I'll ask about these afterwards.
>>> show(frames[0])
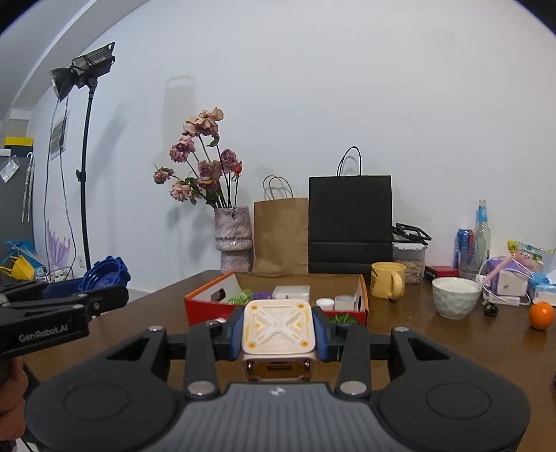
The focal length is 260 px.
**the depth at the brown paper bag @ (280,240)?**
Roughly 34.0 inches.

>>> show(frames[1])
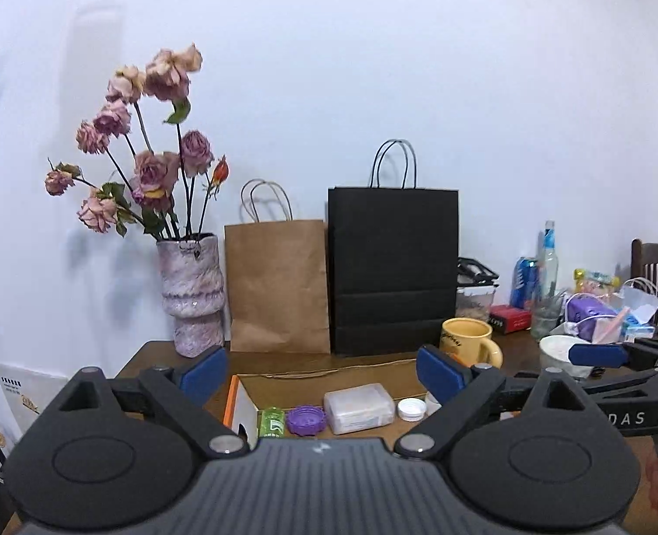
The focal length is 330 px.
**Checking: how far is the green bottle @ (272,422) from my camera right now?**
Roughly 14.8 inches.

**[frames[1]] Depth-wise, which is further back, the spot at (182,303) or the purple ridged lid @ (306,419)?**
The spot at (182,303).

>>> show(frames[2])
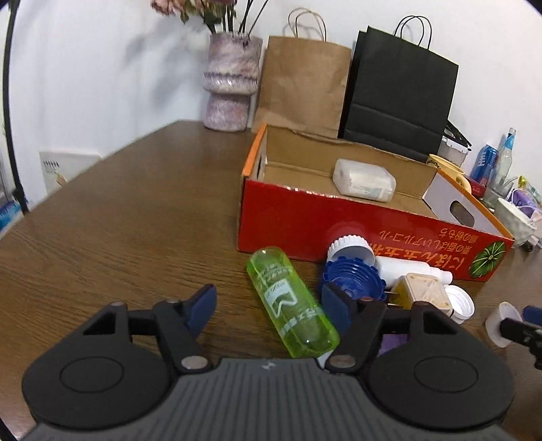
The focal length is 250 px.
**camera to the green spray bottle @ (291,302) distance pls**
Roughly 5.9 inches.

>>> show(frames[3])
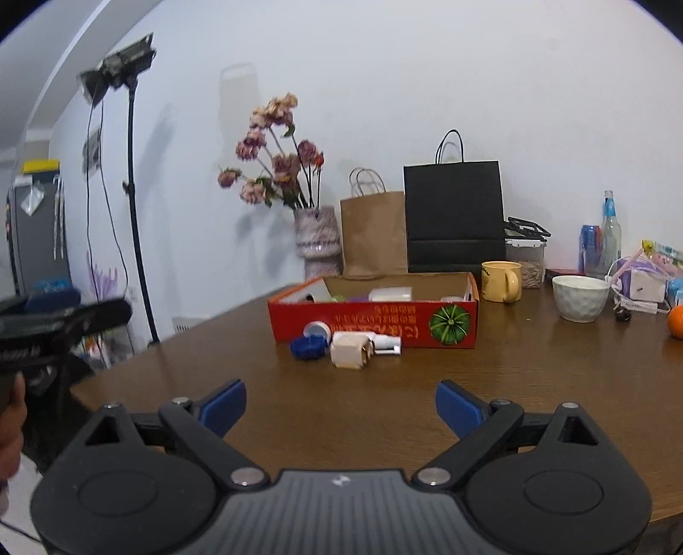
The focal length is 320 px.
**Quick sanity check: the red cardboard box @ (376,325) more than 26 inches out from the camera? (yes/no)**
No.

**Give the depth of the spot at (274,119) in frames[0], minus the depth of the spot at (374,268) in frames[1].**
10.2 inches.

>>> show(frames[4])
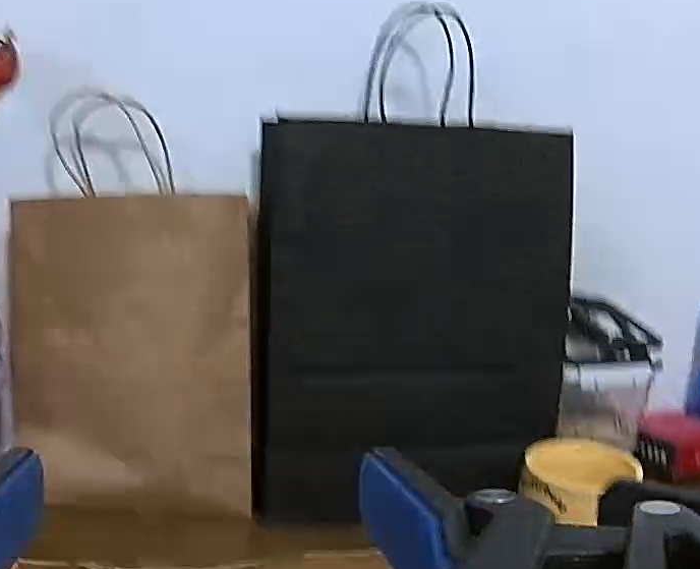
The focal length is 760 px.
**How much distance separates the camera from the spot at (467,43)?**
Roughly 26.8 inches.

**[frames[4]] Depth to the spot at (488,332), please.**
Roughly 24.1 inches.

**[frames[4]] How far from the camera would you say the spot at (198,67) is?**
Roughly 25.0 inches.

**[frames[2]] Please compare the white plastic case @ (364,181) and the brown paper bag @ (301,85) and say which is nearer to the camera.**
The white plastic case.

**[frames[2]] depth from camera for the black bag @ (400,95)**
Roughly 18.3 inches.

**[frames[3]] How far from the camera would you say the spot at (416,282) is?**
Roughly 25.4 inches.

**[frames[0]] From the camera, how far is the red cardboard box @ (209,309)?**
Roughly 17.6 inches.

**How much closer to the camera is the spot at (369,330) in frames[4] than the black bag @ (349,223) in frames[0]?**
5.7 inches.

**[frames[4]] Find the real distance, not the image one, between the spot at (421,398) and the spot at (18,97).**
Roughly 16.9 inches.

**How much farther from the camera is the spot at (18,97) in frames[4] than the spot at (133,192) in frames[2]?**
12.9 inches.

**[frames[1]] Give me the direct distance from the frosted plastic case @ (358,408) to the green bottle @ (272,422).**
Roughly 4.4 inches.

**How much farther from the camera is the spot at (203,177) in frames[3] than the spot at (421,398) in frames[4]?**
21.3 inches.

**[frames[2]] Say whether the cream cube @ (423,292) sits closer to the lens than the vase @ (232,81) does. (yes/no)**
Yes.

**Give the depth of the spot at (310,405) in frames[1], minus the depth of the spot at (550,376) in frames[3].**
5.0 inches.

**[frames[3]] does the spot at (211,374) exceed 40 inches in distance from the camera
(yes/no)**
No.

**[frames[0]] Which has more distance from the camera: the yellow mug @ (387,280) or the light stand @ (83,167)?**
The light stand.

